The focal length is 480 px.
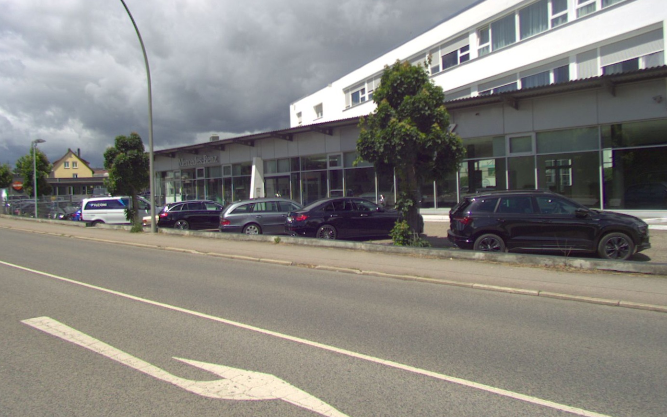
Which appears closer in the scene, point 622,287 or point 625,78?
point 622,287

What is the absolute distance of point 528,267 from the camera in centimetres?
927

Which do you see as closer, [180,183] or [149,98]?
[149,98]

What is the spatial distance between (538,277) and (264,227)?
1060 cm

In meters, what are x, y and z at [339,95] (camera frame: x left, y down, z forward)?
(-0.43, -9.41, 40.79)

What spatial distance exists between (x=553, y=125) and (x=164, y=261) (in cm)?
1628

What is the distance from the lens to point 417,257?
35.6 feet

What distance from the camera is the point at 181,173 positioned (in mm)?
39368

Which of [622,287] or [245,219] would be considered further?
[245,219]

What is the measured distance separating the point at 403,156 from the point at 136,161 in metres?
16.7

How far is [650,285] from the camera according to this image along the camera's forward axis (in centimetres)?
755

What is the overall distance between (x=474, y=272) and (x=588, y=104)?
13.5m

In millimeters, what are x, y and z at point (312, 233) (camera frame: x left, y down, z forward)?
(667, 747, 14940)

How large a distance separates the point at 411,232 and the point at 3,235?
17.6 metres

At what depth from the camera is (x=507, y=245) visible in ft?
37.8

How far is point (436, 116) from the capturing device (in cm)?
1227

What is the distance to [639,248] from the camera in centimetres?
1114

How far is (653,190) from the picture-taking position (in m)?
18.2

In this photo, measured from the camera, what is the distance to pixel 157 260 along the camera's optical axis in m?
11.1

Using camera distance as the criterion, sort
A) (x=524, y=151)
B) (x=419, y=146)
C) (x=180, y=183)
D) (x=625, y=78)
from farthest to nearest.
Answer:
(x=180, y=183), (x=524, y=151), (x=625, y=78), (x=419, y=146)

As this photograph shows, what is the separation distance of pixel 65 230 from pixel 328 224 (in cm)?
1372

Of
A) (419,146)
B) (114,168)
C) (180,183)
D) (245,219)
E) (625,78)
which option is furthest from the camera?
(180,183)

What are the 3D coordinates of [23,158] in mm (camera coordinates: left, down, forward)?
(23758, -3656, 34741)
